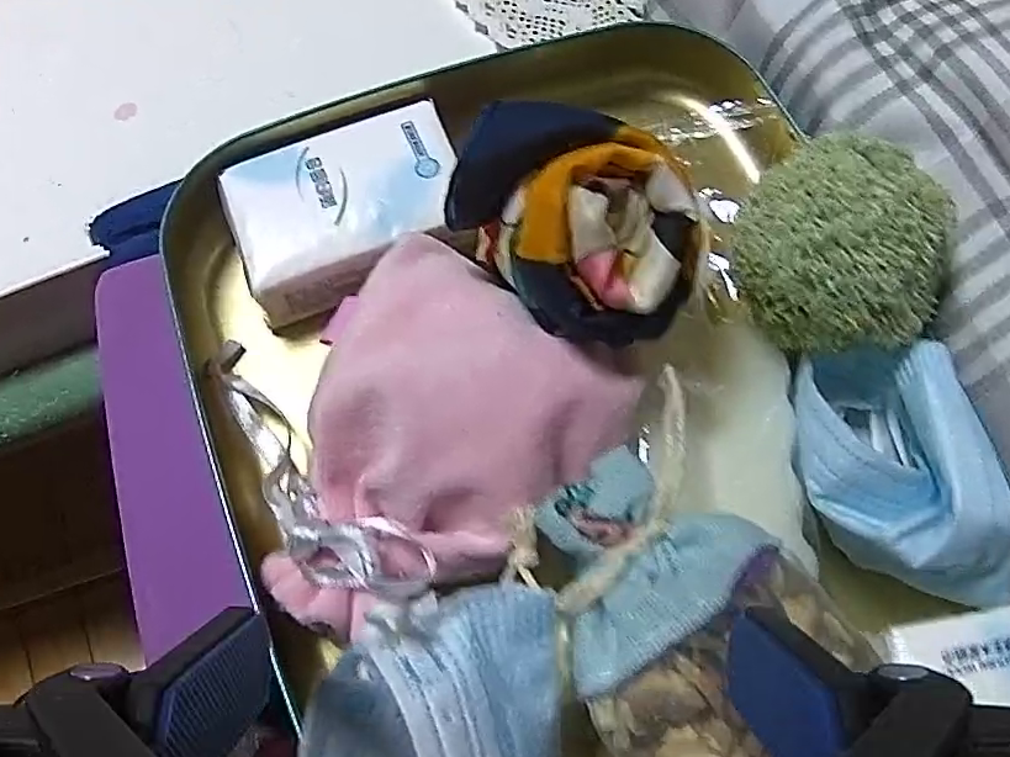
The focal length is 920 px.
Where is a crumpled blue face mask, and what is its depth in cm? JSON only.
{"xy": [437, 752], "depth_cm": 16.2}
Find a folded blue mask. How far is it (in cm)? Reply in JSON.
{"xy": [918, 469], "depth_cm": 22.3}
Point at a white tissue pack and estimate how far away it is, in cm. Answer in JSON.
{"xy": [337, 197], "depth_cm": 26.7}
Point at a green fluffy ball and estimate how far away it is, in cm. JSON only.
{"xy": [847, 258], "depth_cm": 21.7}
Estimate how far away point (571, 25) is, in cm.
35.0
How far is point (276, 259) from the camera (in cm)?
26.0
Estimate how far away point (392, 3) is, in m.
0.373
